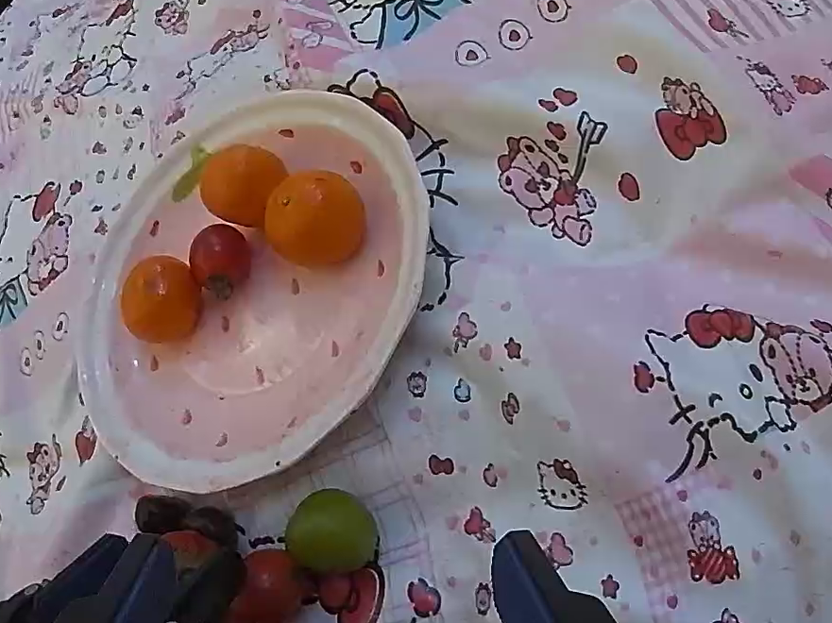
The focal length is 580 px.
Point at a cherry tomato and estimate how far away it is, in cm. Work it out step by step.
Position in the image: (222, 252)
Endpoints: (197, 281), (243, 235)
Span in pixels = √((243 − 197)² + (281 − 235)²) = 65 px
True span ≈ 3.1 cm
Depth = focal length × true span ÷ span in pixels = 580 × 3.1 ÷ 65 = 27.7 cm
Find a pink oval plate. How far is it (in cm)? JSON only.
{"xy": [216, 410], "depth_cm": 26.9}
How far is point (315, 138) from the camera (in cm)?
26.5
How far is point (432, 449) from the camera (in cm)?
20.6
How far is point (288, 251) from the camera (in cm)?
24.1
